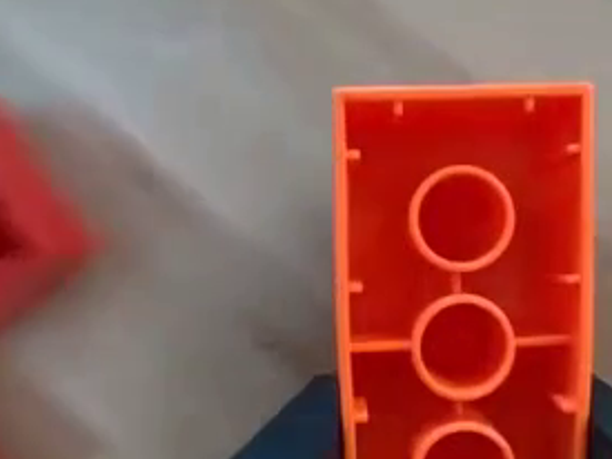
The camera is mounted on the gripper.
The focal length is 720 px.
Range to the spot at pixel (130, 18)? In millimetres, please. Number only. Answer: 133
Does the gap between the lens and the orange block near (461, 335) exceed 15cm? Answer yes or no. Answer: no
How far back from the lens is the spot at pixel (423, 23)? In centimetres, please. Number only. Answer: 12.4
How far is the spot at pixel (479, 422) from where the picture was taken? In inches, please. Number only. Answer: 3.4
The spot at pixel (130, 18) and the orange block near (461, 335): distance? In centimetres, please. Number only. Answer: 8.3
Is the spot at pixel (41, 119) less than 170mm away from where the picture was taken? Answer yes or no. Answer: yes
